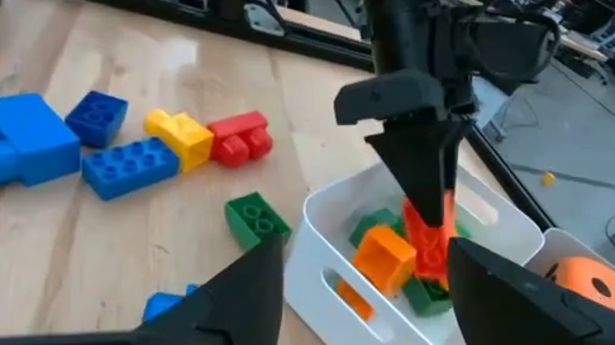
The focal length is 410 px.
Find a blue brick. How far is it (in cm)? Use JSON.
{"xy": [123, 168], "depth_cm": 30.8}
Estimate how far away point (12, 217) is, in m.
0.267
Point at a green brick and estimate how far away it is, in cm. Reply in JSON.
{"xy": [256, 221], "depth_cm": 32.1}
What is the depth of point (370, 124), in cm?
55.3
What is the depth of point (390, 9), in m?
0.264
